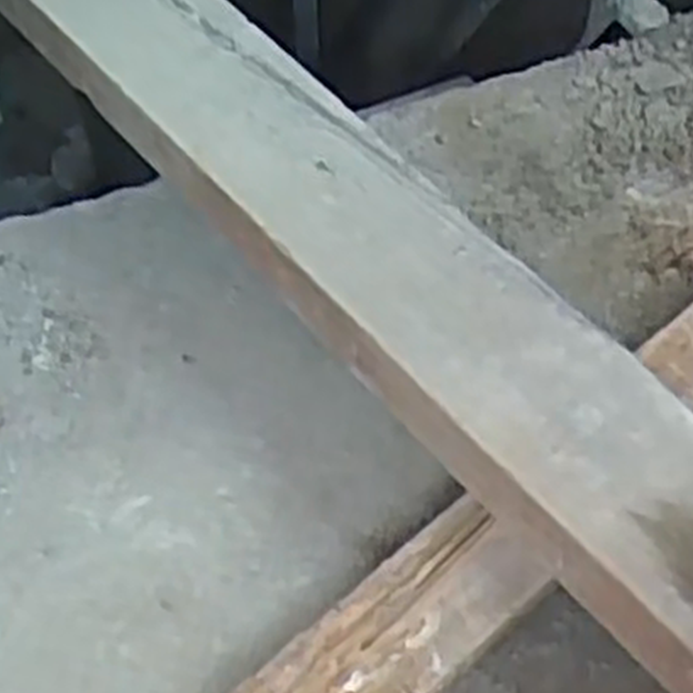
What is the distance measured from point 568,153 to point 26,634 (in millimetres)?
496

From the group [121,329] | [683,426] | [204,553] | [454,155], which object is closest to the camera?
[683,426]

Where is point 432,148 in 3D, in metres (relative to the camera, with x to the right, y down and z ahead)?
(0.064, -0.146, 0.871)

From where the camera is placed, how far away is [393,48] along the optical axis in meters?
1.549

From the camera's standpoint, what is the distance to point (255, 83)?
2.402 feet

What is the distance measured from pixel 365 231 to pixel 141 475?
190mm

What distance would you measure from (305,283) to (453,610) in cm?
19.6

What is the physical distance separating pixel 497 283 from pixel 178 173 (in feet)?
0.696

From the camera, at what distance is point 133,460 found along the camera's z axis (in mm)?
694

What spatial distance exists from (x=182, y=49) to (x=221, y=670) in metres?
0.380

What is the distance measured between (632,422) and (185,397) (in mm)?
277

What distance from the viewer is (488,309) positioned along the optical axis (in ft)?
2.056

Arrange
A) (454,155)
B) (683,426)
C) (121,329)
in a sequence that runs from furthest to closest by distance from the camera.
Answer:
(454,155) > (121,329) > (683,426)

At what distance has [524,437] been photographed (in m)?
0.576

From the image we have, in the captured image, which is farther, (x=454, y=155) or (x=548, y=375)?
(x=454, y=155)

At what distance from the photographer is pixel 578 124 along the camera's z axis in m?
0.881

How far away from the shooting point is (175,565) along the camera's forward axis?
2.129 feet

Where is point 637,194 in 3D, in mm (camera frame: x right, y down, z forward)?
(207, -109, 830)

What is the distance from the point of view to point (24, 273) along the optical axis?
2.583 ft

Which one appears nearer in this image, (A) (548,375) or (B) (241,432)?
(A) (548,375)

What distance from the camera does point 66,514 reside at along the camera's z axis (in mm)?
669

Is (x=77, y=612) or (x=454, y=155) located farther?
(x=454, y=155)

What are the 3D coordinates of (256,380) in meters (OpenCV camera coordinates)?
(-0.054, 0.021, 0.731)
